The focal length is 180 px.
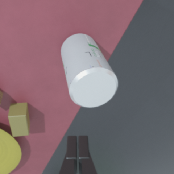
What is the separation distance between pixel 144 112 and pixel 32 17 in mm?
1847

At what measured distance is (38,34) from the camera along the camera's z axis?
0.296 meters

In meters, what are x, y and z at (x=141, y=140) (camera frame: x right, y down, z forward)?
(0.682, 0.674, 2.260)

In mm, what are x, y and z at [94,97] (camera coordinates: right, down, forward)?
(10, 14, 241)

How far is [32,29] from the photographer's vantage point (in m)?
0.289

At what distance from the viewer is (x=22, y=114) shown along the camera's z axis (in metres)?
0.345

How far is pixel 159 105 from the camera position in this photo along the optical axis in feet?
6.298

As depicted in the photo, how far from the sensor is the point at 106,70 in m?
0.222

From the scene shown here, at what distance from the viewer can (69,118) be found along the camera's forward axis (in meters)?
0.431

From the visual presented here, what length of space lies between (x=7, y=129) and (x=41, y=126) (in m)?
0.076

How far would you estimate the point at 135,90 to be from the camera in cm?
171.1

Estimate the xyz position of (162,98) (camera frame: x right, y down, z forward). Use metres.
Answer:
(0.775, 0.117, 1.859)

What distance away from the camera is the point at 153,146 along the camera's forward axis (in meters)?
2.403

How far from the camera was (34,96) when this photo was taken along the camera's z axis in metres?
0.370
